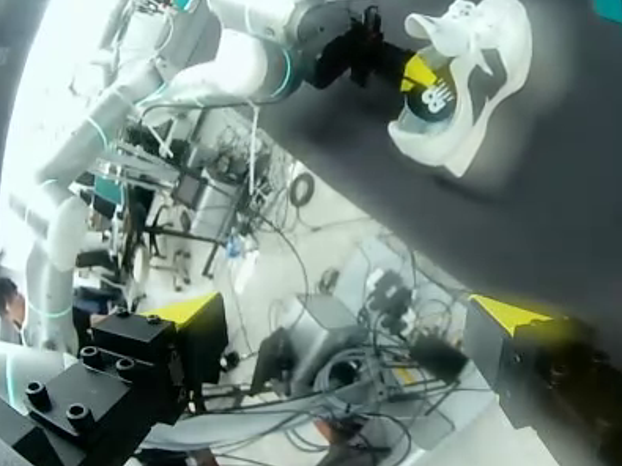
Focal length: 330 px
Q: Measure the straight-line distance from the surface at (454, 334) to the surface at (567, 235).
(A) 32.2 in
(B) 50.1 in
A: A
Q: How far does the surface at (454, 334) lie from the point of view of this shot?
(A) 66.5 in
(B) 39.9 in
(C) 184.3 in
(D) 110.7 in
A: B
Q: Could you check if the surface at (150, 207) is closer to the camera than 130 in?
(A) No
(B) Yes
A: A
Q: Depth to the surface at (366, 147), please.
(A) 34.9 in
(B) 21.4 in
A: B
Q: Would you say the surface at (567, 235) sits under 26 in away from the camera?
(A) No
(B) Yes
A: B
